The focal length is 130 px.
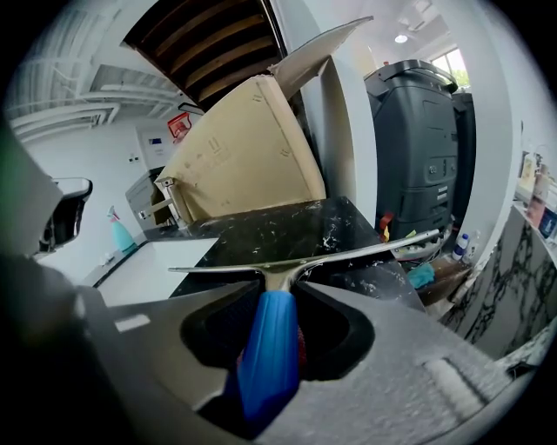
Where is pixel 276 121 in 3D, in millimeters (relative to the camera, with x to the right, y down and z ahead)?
(-6, -188, 217)

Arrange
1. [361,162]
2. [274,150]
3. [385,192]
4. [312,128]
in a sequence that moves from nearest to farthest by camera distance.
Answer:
[274,150], [361,162], [385,192], [312,128]

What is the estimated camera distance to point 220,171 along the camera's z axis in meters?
0.31

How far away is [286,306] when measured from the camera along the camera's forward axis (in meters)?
0.08

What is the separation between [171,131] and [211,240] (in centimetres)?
56.9

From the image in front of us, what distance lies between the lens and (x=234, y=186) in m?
0.33

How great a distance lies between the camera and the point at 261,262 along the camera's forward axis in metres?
0.17

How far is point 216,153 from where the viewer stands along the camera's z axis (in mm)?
277

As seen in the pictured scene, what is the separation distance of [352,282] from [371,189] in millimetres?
482

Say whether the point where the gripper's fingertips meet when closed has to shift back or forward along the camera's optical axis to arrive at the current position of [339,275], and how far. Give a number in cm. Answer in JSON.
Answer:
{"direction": "forward", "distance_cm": 2.1}

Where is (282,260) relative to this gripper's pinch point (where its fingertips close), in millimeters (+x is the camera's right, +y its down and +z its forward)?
(11, 0, 58)

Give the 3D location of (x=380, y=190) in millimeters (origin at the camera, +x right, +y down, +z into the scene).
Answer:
(523, -148, 571)

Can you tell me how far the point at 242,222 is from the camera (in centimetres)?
30.5

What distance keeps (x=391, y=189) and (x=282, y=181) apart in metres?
0.59

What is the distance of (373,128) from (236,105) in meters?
0.46

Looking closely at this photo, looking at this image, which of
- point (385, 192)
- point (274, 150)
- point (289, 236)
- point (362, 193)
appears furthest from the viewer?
point (385, 192)

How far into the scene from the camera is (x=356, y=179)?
1.481 ft

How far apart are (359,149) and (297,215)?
37.4 cm

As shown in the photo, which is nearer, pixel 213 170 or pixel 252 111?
pixel 252 111

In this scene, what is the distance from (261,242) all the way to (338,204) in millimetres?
176

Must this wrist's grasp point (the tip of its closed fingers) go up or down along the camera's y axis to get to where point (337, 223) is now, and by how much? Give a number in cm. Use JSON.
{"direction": "up", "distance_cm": 4.6}

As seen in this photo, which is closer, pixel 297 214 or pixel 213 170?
pixel 297 214

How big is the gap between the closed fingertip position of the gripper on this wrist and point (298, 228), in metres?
0.13

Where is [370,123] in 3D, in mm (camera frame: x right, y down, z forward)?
(322, -339, 348)

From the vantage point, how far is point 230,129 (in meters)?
0.24

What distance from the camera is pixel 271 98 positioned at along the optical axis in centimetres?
19.2

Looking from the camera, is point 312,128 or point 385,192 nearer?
point 385,192
